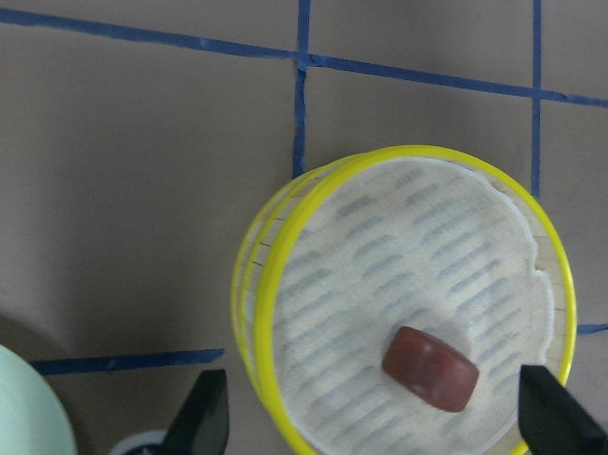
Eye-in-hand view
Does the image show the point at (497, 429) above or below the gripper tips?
below
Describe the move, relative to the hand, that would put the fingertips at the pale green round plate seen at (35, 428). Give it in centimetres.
21.9 cm to the left, 11.2 cm down, 15.5 cm forward
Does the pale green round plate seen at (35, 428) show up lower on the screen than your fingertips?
yes
